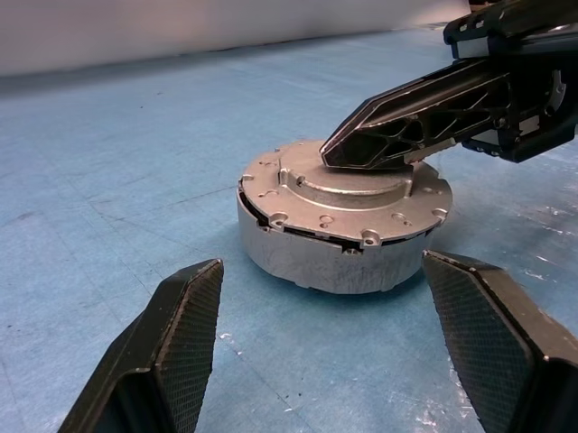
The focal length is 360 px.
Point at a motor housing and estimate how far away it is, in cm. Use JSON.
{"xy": [334, 257], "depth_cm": 12.8}
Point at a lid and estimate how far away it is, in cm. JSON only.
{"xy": [348, 194], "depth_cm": 13.7}
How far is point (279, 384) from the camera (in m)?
0.118
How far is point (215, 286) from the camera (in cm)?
10.4
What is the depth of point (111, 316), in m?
0.138
